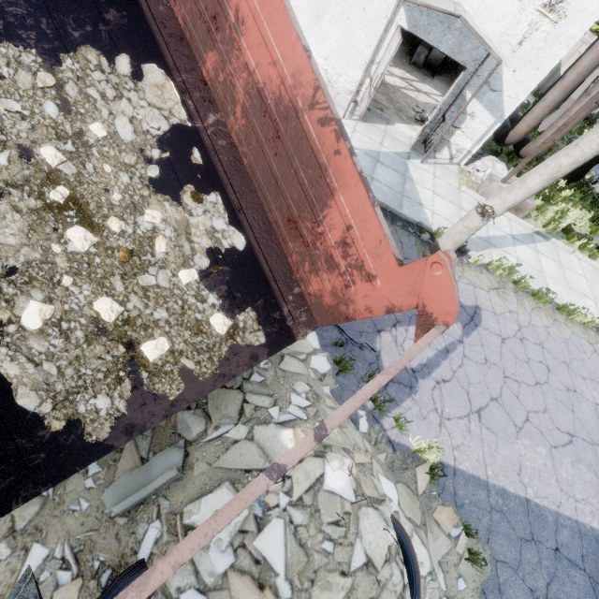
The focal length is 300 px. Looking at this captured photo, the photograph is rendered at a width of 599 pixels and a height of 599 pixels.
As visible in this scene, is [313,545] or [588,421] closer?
[313,545]

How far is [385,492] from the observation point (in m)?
3.68

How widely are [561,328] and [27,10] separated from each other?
36.7 feet

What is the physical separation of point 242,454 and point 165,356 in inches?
60.6

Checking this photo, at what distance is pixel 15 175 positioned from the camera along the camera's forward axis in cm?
229

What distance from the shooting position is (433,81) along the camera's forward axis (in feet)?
47.9

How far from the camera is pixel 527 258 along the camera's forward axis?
9180 millimetres

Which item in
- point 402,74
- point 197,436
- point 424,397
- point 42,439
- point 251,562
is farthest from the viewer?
point 402,74

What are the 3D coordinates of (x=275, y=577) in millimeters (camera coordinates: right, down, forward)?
(-206, 2408, 2590)

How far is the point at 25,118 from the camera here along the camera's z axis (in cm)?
239

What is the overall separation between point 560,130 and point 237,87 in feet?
32.7

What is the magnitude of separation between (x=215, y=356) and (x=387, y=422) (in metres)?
3.31

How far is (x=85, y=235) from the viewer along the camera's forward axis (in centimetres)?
241

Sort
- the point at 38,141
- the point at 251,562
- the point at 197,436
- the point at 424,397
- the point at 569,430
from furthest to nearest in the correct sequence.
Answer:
the point at 569,430, the point at 424,397, the point at 197,436, the point at 251,562, the point at 38,141

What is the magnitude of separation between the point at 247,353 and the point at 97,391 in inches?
49.6

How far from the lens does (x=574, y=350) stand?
7.62m

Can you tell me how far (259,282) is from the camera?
3234mm

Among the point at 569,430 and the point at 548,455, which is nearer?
the point at 548,455

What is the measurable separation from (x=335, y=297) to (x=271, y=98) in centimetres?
194

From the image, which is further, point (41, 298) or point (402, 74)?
point (402, 74)

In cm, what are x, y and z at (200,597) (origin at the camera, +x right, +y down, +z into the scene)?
(-85, 256, 257)

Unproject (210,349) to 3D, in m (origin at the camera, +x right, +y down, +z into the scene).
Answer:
(-0.83, 0.47, 2.79)

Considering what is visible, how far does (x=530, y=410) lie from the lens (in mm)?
6039
